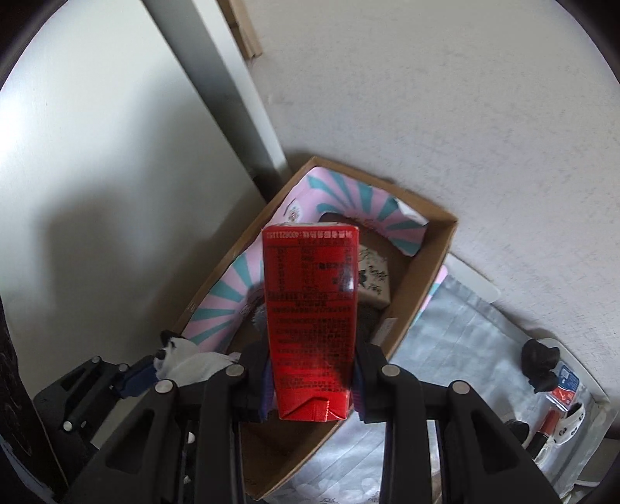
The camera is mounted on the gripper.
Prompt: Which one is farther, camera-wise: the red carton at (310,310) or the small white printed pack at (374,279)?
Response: The small white printed pack.

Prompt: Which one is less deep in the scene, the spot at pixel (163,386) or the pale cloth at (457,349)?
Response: The spot at pixel (163,386).

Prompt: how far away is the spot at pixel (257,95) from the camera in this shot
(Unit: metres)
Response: Approx. 0.203 metres.

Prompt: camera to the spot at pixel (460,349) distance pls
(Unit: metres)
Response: Approx. 0.229 metres.

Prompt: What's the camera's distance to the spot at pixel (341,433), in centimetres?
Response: Approx. 22.3 centimetres.

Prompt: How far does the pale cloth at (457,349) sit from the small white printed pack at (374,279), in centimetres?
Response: Approx. 13.9 centimetres.

